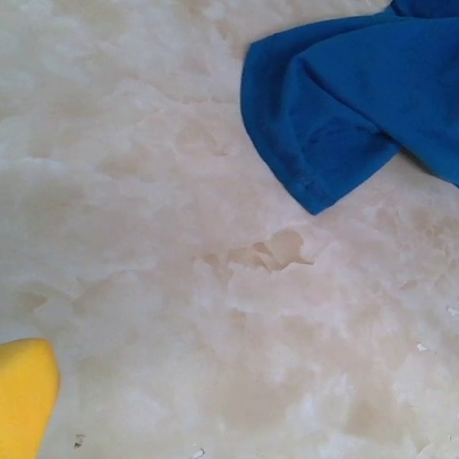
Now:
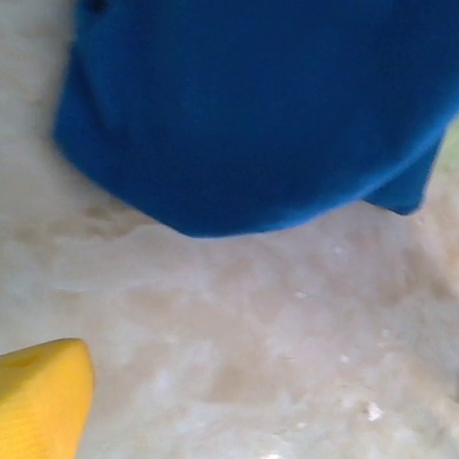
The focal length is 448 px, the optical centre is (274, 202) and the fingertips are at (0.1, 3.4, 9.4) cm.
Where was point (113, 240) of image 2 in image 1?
[273, 273]
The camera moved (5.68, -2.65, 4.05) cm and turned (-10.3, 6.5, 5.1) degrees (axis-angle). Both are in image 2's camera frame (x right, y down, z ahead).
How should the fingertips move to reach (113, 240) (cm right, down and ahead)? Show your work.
In image 1: (273, 273)
Lens distortion: small
Corrected for the turn = (273, 273) rotated by (10.3, -6.5, -5.1) degrees = (225, 194)
Shift in x = 225 - 113 = 112 px
Pixels from centre = 225 - 274 = -49 px
Depth = (focal length * move right - pixels from centre * move ahead) / shift = (448 * 5.68 - (-49) * 4.05) / 112 = (2544.64 - (-198.45)) / 112 = 2743.09 / 112 = 24.5 cm
Right of the camera = (x - centre x) * depth / focal length = (113 - 274) * 24.5 / 448 = -8.8 cm
Down from the camera = (y - centre y) * depth / focal length = (240 - 202) * 24.5 / 448 = 2.1 cm
From the fingertips = (right, down, depth) - fingertips = (-8.8, 2.1, 24.5) - (0.1, 3.4, 9.4) = (-8.9, -1.3, 15.1) cm
Between the fingers? no
